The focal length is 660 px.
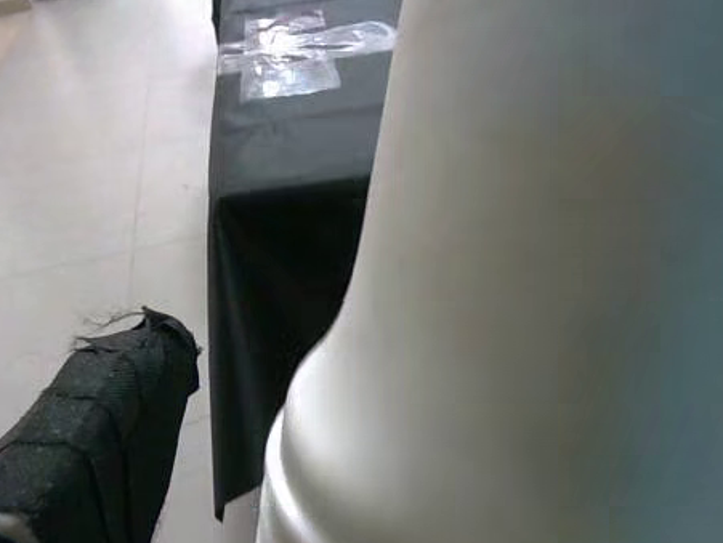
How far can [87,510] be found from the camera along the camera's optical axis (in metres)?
0.065

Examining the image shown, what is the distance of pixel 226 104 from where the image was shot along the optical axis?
34.4 cm

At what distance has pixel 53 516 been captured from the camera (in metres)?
0.061

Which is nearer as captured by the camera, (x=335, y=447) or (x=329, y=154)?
(x=335, y=447)

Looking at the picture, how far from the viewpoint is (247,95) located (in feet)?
1.147

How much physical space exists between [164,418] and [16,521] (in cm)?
2.6

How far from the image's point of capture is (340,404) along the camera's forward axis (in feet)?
0.251

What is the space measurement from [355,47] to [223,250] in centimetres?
18.3

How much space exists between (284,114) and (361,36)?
107 millimetres

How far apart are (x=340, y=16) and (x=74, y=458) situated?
41.4 centimetres

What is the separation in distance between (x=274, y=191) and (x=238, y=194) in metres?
0.016

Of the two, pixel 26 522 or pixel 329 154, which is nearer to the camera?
pixel 26 522

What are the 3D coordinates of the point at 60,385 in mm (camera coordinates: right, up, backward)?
(-35, -13, -75)

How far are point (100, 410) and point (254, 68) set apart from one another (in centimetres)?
33.8

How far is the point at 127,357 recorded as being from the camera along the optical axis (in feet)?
0.261

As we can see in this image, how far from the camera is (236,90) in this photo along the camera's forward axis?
14.07 inches

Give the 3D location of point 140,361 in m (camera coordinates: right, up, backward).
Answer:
(-0.028, -0.011, -0.081)

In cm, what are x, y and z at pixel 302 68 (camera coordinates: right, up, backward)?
(-3.4, 11.6, -37.1)

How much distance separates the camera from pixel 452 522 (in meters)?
0.064

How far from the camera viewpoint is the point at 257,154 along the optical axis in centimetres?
29.5
